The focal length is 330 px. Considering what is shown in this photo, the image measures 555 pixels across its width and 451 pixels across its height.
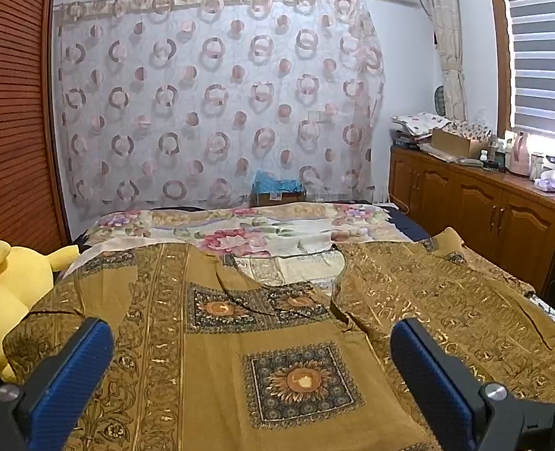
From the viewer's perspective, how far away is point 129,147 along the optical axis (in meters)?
2.005

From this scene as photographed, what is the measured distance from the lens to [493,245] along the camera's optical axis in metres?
1.428

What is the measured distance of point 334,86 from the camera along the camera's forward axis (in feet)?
7.000

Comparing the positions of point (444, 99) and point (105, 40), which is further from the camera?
point (444, 99)

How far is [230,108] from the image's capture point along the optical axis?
6.811 feet

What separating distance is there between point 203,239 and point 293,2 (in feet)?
5.664

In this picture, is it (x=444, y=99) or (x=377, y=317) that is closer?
(x=377, y=317)

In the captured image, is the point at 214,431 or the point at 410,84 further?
the point at 410,84

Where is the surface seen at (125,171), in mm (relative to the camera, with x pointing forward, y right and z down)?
(2050, -1021, -365)

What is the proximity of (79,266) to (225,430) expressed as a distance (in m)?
0.327

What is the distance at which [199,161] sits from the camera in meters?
2.138

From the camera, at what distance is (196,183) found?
2.181 meters

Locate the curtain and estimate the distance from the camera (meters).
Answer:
(213, 103), 2.038 meters

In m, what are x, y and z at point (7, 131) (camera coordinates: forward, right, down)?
(0.758, -0.847, -0.300)

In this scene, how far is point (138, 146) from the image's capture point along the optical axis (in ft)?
6.608

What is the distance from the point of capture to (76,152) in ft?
6.325

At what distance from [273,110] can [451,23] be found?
1.461 meters

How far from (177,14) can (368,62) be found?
135.9cm

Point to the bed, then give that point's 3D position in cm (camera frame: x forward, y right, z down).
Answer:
[288, 227], at (140.7, 4.8, 1.0)
